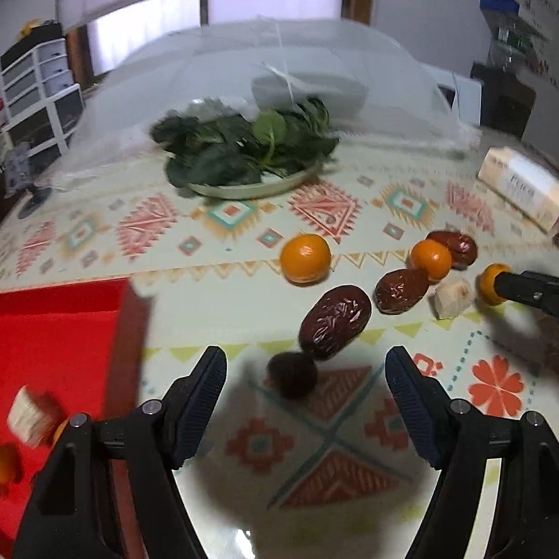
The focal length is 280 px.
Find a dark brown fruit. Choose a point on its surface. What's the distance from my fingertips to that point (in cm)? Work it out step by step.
Where the fingertips would meet: at (305, 349), depth ≈ 13.1 cm
Dark brown fruit: at (338, 318), depth ≈ 15.7 cm
Forward = object depth - fingertip depth = 15.7 - 13.1 = 2.6 cm
Right of the fingertips ≈ 1.9 cm
Down from the fingertips ≈ -1.1 cm
Total distance = √(forward² + right² + down²) = √(2.6² + 1.9² + (-1.1)²) = 3.4 cm
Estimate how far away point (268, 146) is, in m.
0.260
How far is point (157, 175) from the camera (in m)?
0.306
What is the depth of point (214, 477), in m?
0.116
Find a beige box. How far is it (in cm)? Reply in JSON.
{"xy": [524, 183], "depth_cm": 27.4}
